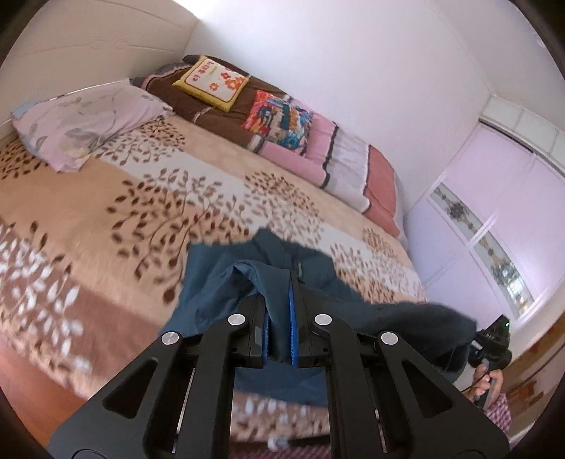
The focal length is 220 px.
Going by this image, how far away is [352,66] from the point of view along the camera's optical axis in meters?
1.204

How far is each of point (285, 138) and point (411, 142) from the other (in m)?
1.300

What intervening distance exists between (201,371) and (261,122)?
3.759ft

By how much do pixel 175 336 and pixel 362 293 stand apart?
0.697 metres

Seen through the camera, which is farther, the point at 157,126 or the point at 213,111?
the point at 213,111

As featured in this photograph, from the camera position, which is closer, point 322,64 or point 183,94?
point 183,94

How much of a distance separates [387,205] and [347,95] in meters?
0.879

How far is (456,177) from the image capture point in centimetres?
163.2

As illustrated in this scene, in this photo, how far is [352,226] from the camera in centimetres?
103.2

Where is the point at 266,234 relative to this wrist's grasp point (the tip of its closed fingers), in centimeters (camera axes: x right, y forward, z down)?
(-3.3, 41.4, -1.3)

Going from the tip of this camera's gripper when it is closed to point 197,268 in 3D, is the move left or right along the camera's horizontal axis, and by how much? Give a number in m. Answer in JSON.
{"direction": "left", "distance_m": 0.139}

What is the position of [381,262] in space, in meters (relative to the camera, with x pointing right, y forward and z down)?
(0.482, 0.925, 0.173)

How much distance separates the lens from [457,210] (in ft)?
5.057

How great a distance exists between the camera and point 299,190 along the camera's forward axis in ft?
3.173

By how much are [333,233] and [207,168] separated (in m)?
0.540

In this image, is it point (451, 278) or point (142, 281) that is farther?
point (451, 278)

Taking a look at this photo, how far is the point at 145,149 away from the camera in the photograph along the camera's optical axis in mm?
572

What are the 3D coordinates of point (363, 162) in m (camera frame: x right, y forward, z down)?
(0.607, 1.424, -0.451)

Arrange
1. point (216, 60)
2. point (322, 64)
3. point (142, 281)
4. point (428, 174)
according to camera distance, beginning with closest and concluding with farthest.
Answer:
point (142, 281)
point (216, 60)
point (322, 64)
point (428, 174)

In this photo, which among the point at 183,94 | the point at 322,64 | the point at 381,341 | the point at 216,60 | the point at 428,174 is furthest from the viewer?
the point at 428,174

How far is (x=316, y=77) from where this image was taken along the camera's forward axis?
1.270 metres

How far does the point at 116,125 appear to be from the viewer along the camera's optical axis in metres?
0.510

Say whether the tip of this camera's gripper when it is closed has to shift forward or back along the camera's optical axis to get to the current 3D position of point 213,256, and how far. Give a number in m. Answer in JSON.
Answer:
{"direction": "forward", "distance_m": 0.248}

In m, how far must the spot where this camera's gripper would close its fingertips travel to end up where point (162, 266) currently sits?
0.325

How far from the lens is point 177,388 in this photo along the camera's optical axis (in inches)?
1.98

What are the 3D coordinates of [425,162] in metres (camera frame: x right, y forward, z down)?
(1.450, 1.716, -0.626)

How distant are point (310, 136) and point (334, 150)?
18.7 cm
